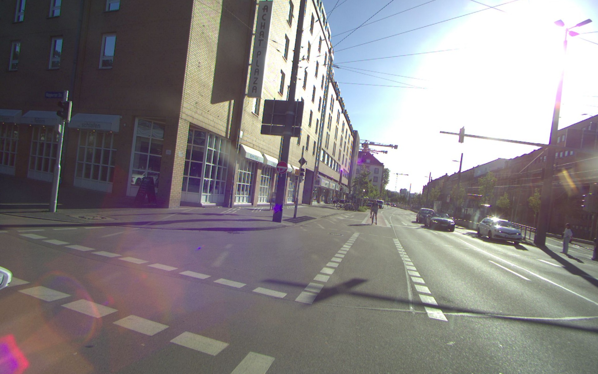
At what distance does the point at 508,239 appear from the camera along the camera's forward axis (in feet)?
65.7

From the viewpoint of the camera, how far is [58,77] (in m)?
16.3

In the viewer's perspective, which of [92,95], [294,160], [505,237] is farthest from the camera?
[294,160]

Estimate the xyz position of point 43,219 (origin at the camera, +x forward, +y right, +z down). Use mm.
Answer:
(8334, -6961, 636)

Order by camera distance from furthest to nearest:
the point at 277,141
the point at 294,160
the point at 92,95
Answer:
the point at 294,160, the point at 277,141, the point at 92,95

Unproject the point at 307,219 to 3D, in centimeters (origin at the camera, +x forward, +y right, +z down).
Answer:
(2053, 46, 152)

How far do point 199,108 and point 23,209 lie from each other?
7.85m

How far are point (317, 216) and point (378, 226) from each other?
16.1 feet

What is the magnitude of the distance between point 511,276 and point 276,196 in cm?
1558

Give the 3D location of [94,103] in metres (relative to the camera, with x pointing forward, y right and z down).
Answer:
(15.44, -10.36, -4.46)

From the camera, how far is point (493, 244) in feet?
59.2

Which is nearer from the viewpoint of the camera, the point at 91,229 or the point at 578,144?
the point at 91,229

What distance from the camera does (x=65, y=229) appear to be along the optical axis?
7.44 meters

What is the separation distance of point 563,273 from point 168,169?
15.4 metres

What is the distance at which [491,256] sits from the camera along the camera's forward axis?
13.0 metres

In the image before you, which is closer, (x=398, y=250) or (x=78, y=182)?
(x=398, y=250)

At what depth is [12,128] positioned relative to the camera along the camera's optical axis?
59.2ft

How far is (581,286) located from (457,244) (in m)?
7.83

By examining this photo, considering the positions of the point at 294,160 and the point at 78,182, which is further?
the point at 294,160

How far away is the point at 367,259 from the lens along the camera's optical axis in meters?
8.56

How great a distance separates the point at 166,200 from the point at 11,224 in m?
6.41

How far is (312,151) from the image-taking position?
3861cm

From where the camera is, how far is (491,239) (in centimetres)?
2086
